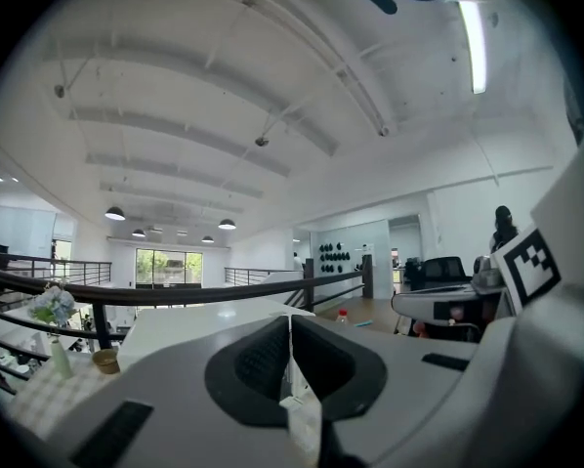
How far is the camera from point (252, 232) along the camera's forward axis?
4993 mm

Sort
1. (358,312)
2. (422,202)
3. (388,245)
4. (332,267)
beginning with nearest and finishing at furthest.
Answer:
(358,312), (422,202), (388,245), (332,267)

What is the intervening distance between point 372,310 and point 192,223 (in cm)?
631.8

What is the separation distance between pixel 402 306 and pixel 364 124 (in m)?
3.207

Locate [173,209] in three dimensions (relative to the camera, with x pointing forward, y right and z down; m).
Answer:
(4.380, -4.237, -0.920)

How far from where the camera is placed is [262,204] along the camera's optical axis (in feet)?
15.979

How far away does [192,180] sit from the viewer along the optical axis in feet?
11.136

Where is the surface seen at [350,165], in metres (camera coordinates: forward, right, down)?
(2.784, 1.191, -1.405)

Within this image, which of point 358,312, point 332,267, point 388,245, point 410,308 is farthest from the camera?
point 332,267

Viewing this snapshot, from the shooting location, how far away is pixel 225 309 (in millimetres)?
402

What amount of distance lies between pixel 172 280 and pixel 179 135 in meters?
4.866

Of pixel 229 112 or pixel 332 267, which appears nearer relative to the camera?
pixel 229 112

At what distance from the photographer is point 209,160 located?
10.111 feet

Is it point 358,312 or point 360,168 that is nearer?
point 358,312

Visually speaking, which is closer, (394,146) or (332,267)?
(394,146)

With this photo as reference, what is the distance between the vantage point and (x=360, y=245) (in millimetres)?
4239

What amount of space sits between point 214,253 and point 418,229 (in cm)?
697.0

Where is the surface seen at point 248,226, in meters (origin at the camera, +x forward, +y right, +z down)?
(5.229, -1.581, -0.291)

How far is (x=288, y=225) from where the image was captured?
386.8 centimetres

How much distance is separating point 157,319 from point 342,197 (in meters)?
3.041

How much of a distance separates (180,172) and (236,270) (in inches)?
148.81

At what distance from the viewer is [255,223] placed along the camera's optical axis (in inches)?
195.87

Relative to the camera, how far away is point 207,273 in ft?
16.797
